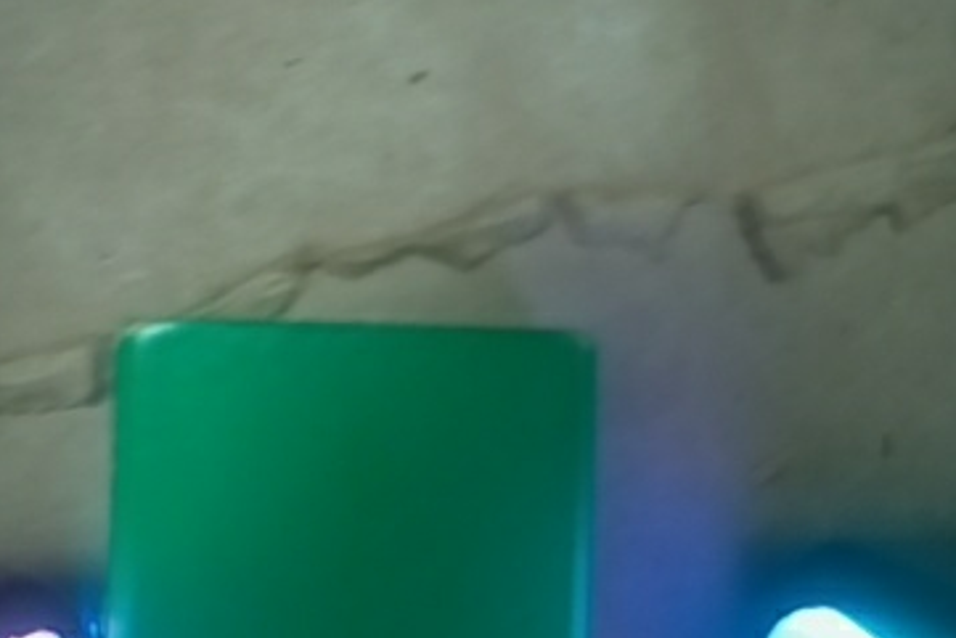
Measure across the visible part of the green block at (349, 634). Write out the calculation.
True size ≈ 2.8 cm
Endpoints: (109, 634), (586, 634)
Size in the image = 586 − 109 = 477 px
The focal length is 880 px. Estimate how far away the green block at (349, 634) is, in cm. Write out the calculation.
Distance = focal length × true size ÷ size in the image = 880 × 2.8 ÷ 477 = 5.2 cm
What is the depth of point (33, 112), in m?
0.064
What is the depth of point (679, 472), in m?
0.066
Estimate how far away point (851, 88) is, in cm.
6.5
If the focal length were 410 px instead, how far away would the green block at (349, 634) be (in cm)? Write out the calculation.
Distance = focal length × true size ÷ size in the image = 410 × 2.8 ÷ 477 = 2.4 cm
